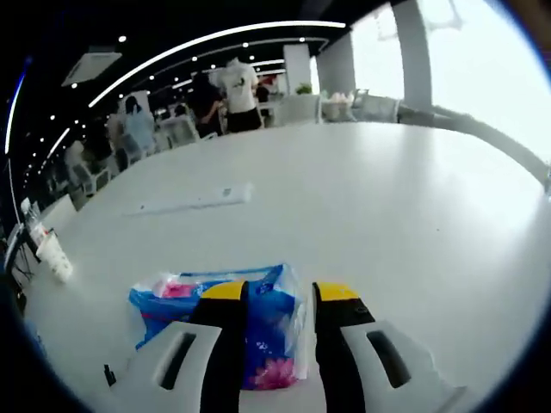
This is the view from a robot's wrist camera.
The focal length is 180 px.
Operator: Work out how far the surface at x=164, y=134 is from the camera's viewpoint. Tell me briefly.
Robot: Roughly 2572mm.
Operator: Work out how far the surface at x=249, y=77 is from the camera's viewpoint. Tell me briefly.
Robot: Roughly 1903mm.
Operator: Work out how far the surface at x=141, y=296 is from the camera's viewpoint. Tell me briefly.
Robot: Roughly 94mm.
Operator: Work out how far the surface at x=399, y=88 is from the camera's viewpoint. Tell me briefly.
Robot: Roughly 1933mm.
